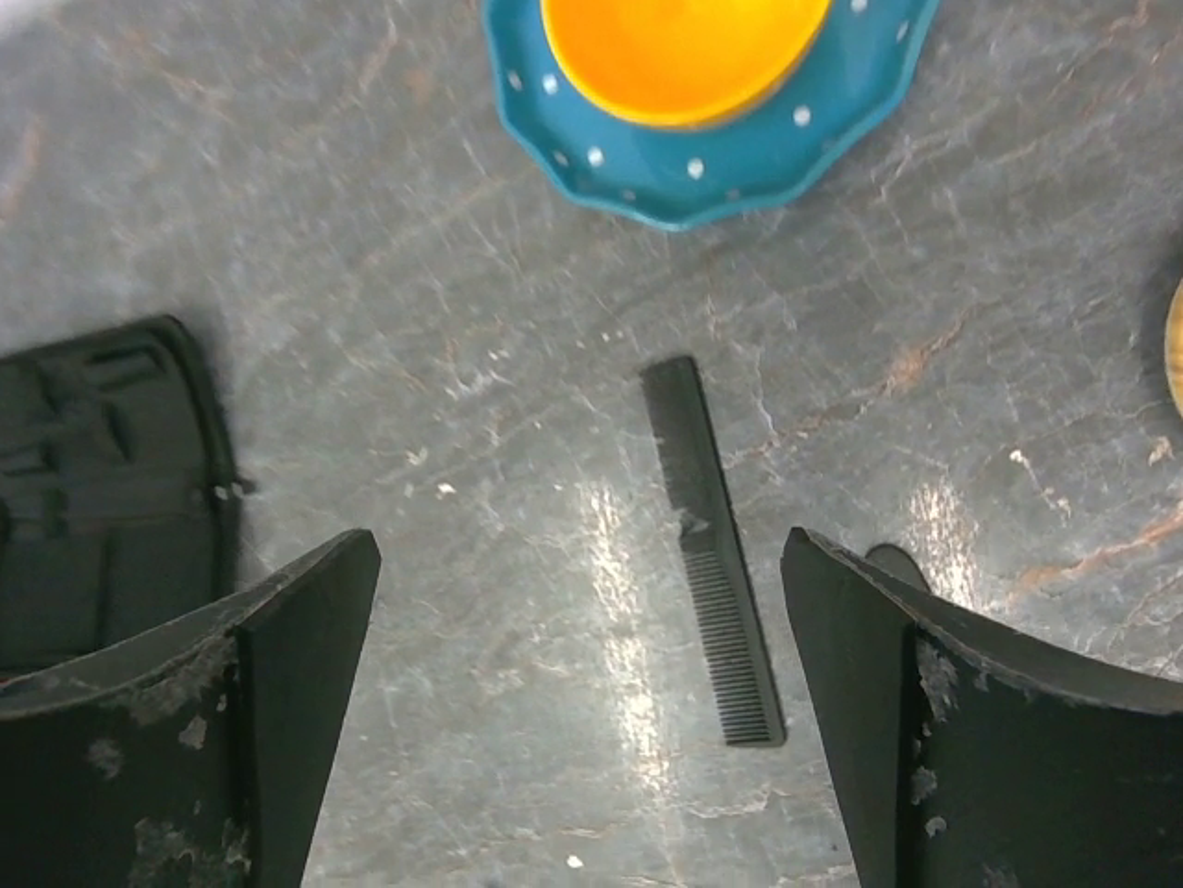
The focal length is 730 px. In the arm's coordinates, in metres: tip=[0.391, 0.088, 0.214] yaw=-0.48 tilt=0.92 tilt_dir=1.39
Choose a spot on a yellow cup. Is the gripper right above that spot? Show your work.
Yellow cup: at (658, 63)
Where the gripper would land: (736, 489)
Error right in the picture ≈ -0.020 m
Error up in the picture ≈ 0.172 m
Picture right, in the arm's axes = (cos(yaw), sin(yaw)) = (cos(-0.48), sin(-0.48)) = (0.887, -0.462)
Picture up, in the arm's axes = (-sin(yaw), cos(yaw)) = (0.462, 0.887)
Move = error right × picture right + error up × picture up = -0.020 × (0.887, -0.462) + 0.172 × (0.462, 0.887) = (0.062, 0.162) m
Target = tip + move = (0.391, 0.088) + (0.062, 0.162) = (0.453, 0.250) m
Distance to move = √(0.062² + 0.162²) = 0.173 m
Lined up (within 0.02 m)? 0.173 ≥ 0.02, so no
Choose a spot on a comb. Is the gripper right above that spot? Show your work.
Comb: at (745, 698)
Where the gripper would land: (736, 489)
Error right in the picture ≈ 0.002 m
Error up in the picture ≈ -0.097 m
Picture right, in the arm's axes = (cos(yaw), sin(yaw)) = (cos(-0.48), sin(-0.48)) = (0.887, -0.462)
Picture up, in the arm's axes = (-sin(yaw), cos(yaw)) = (0.462, 0.887)
Move = error right × picture right + error up × picture up = 0.002 × (0.887, -0.462) + (-0.097) × (0.462, 0.887) = (-0.043, -0.087) m
Target = tip + move = (0.391, 0.088) + (-0.043, -0.087) = (0.348, 0.001) m
Distance to move = √((-0.043)² + (-0.087)²) = 0.097 m
Lined up (within 0.02 m)? 0.097 ≥ 0.02, so no
